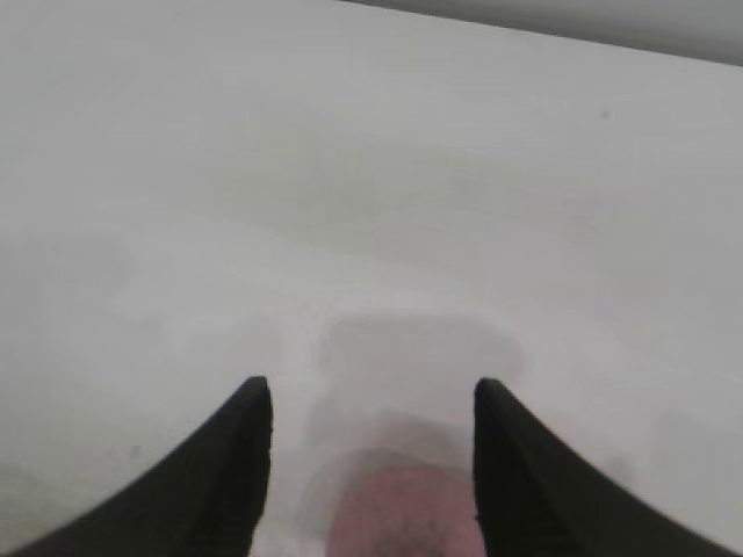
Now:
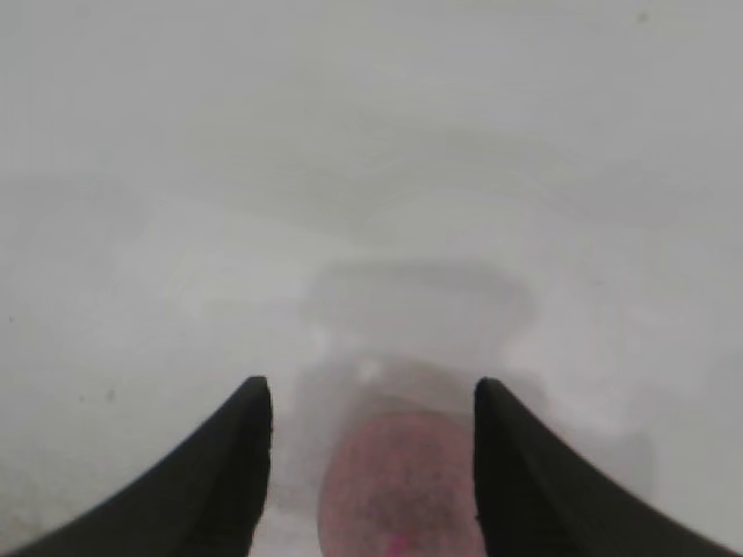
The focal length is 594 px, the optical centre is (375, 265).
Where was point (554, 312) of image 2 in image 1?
[538, 375]
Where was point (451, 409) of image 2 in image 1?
[447, 463]
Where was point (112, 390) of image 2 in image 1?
[140, 443]
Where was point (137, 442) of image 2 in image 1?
hidden
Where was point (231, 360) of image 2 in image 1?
hidden
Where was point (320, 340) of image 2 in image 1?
[330, 398]
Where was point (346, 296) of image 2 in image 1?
[353, 359]
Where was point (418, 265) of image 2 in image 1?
[417, 331]
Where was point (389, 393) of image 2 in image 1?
[391, 448]
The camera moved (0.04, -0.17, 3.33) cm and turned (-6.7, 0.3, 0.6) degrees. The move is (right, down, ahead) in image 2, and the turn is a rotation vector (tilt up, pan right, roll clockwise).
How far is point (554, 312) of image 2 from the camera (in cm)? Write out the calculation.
Match in image 1: (538, 375)
Lens distortion: small
Without the rotation = (538, 375) rotated by (6.7, -0.3, -0.6) degrees = (533, 303)
Shift in x = 533 - 554 = -21 px
Pixels from centre = 533 - 375 = 158 px
Depth = (focal length × move right - pixels from centre × move ahead) / shift = (594 × 0.04 - 158 × 3.33) / (-21) = (23.76 - 526.14) / (-21) = -502.38 / (-21) = 23.9 cm
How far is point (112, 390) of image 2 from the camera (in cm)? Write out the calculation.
Match in image 1: (140, 443)
Lens distortion: small
Without the rotation = (140, 443) rotated by (6.7, -0.3, -0.6) degrees = (144, 372)
Shift in x = 144 - 112 = 32 px
Pixels from centre = 144 - 375 = -231 px
Depth = (focal length × move right - pixels from centre × move ahead) / shift = (594 × 0.04 - (-231) × 3.33) / 32 = (23.76 - (-769.23)) / 32 = 792.99 / 32 = 24.8 cm
